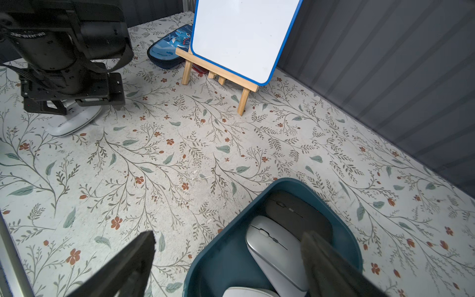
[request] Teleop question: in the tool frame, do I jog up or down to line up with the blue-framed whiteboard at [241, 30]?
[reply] Up
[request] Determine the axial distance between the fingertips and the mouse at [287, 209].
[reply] 5.7 inches
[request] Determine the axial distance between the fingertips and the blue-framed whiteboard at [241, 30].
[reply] 13.7 inches
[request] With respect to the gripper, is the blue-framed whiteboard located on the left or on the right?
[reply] Right
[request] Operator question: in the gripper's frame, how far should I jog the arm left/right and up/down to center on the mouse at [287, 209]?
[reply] 3.8 inches right, then 5.1 inches down
